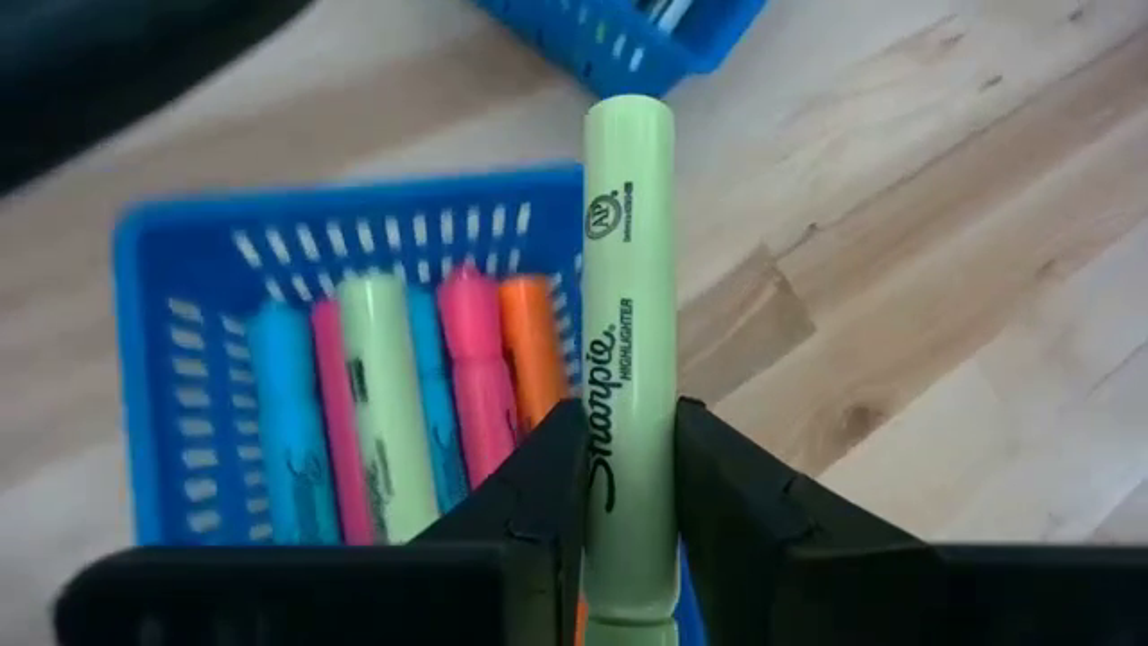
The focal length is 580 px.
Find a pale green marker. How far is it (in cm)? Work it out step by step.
Location: (628, 268)
Edges: (583, 370), (675, 370)
Size in the image = 675 - 583 = 92 px
True size: about 1.6 cm
Distance from the camera = focal length * true size / size in the image = 580 * 1.6 / 92 = 10.1 cm
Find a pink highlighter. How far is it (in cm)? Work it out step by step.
Location: (469, 293)
Edges: (452, 379), (507, 370)
Size in the image = sqrt((507 - 452)^2 + (379 - 370)^2) = 56 px
True size: about 1.5 cm
Distance from the camera = focal length * true size / size in the image = 580 * 1.5 / 56 = 15.5 cm
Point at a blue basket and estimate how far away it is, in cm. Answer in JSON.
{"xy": [600, 38], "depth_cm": 18.0}
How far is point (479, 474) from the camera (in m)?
0.16
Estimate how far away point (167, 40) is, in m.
0.19
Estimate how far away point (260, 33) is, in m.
0.19
